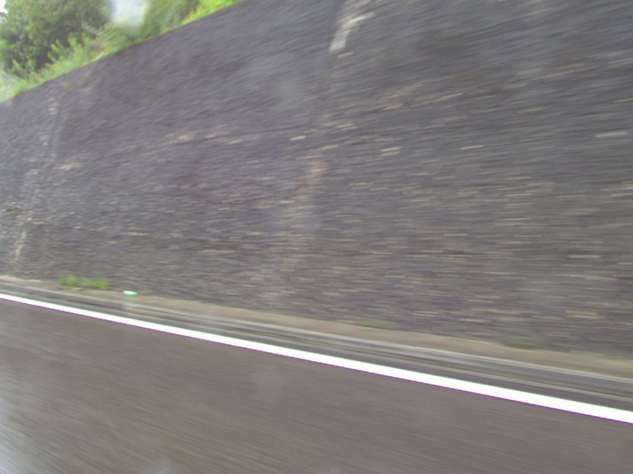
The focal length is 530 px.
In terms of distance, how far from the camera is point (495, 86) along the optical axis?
23.8 feet

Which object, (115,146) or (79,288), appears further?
(115,146)

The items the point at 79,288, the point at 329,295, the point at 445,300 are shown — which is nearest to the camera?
the point at 445,300

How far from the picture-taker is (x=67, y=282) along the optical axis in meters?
12.1

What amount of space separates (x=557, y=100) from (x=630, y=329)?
2715mm

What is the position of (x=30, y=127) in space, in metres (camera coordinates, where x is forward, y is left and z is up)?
(16.20, 9.31, 3.47)

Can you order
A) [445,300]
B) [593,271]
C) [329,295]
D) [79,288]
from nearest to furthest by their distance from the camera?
[593,271]
[445,300]
[329,295]
[79,288]

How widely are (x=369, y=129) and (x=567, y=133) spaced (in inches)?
106

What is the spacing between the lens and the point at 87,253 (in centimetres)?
1198

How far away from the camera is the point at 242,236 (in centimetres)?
915

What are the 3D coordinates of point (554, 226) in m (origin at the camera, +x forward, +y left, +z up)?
(6.46, -2.69, 0.12)

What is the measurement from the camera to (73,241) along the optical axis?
1250cm

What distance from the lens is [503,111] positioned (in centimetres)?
716

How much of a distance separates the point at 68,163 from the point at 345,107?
8.98 m

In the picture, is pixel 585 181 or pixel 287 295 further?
pixel 287 295

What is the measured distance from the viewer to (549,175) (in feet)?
21.8

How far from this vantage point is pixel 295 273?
8.26 meters

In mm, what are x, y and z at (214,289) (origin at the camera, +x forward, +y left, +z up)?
(9230, 1798, -902)

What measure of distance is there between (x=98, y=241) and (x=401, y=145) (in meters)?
7.65

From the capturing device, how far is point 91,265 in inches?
463

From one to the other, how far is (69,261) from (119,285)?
235cm

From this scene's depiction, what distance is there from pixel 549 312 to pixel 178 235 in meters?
6.58

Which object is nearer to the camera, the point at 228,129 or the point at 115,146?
the point at 228,129
